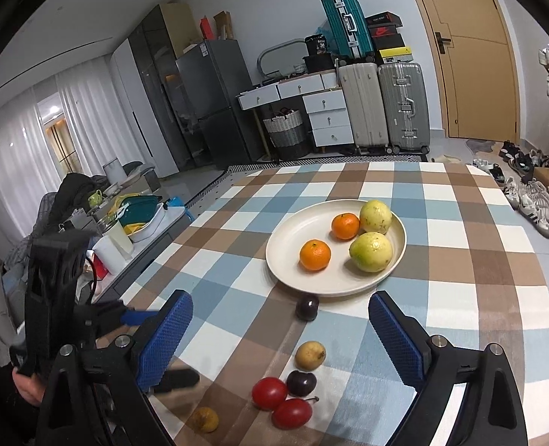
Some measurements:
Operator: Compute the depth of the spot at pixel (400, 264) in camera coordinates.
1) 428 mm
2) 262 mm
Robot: 2
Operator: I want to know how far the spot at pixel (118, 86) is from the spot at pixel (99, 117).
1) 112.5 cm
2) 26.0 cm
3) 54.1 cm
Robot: 3
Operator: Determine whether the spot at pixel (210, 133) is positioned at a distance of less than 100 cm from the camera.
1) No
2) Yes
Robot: 1
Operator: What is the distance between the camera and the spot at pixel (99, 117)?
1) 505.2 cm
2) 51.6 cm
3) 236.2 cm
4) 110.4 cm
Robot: 3
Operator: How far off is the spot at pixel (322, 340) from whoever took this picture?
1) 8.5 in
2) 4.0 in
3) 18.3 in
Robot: 1
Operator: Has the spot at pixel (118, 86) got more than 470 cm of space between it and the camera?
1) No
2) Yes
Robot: 1
